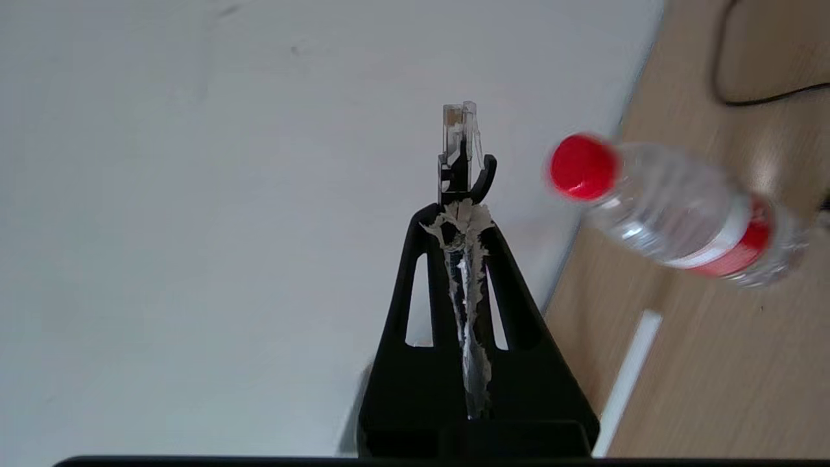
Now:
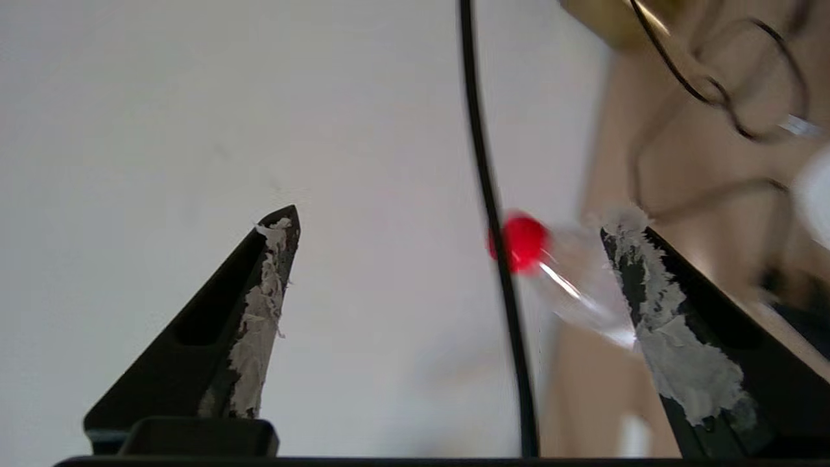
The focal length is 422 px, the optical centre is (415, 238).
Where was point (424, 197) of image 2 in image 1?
[467, 64]
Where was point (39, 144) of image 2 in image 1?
out of view
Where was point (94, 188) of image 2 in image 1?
[98, 56]
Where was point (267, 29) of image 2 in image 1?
out of view
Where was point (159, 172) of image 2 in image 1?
[168, 34]
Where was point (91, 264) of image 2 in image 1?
[118, 145]
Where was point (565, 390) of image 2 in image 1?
[586, 268]
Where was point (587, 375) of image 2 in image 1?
[610, 259]
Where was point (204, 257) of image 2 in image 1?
[232, 136]
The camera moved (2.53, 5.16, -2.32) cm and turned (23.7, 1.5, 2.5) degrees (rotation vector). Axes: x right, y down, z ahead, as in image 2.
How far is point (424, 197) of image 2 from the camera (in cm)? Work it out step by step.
Same point in image 1: (467, 64)
Lens distortion: small
Without the rotation = (467, 64) rotated by (-23.7, -1.5, -2.5) degrees = (449, 246)
Parallax in y = 246 − 197 = 49 px
Pixels from centre = 246 − 238 = 8 px
Depth = (focal length × move down − pixels from centre × move ahead) / parallax = (422 × 5.16 − 8 × (-2.32)) / 49 = (2177.52 − (-18.56)) / 49 = 2196.08 / 49 = 44.8 cm
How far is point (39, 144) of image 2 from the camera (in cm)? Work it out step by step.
Same point in image 1: out of view, so can't triangulate
Depth ≈ 34.0 cm
